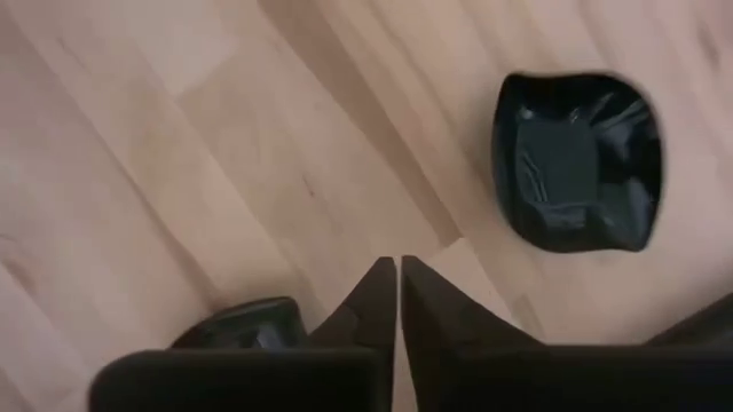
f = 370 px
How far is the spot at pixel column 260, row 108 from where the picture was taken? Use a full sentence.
The distance from the camera to the spot at pixel column 260, row 108 is 20.4 centimeters.
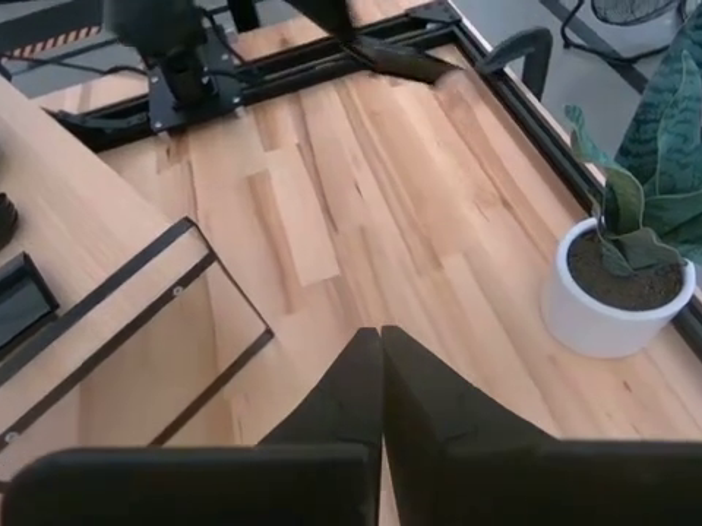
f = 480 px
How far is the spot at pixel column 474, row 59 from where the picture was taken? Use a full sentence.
The distance from the camera to the spot at pixel column 474, row 59 is 62.5 centimeters.
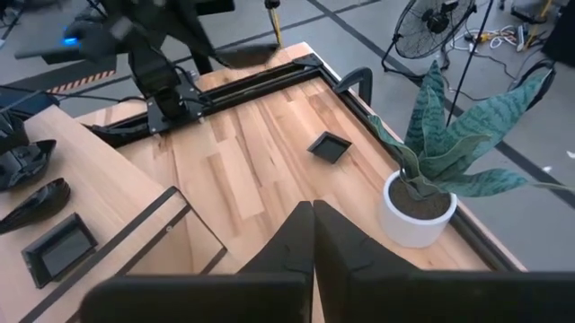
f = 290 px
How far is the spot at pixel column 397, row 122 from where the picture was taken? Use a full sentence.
The distance from the camera to the spot at pixel column 397, row 122 is 178.3 centimeters.
